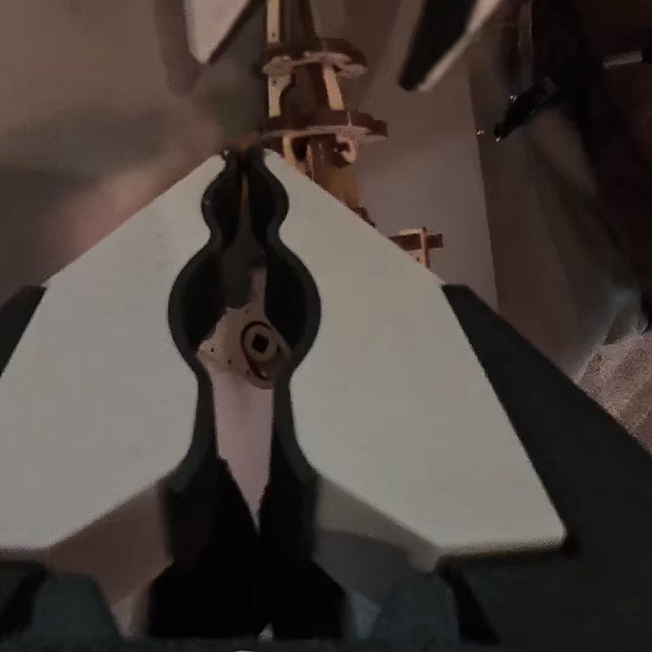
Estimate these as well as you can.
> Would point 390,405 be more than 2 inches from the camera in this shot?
yes
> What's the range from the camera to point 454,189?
around 9.6 inches
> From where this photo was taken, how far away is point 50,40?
around 5.1 inches
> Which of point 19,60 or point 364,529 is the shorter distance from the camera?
point 364,529
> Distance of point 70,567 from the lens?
around 2.6 inches
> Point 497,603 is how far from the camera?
around 2.6 inches
